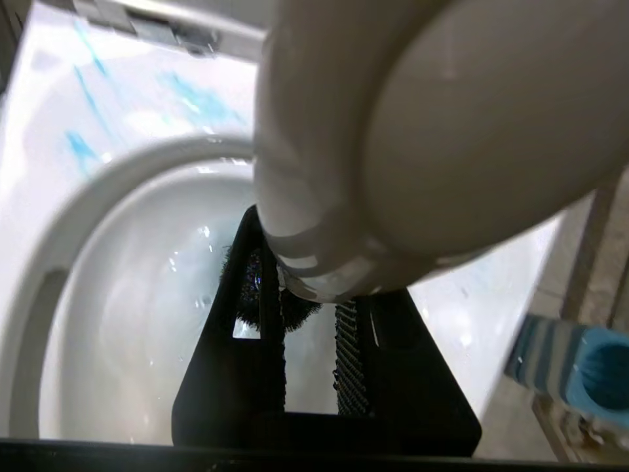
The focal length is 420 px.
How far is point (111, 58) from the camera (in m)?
0.291
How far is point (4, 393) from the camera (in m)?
0.301
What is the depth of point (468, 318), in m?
0.273
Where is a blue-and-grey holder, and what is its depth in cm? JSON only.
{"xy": [600, 369], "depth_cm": 50.6}
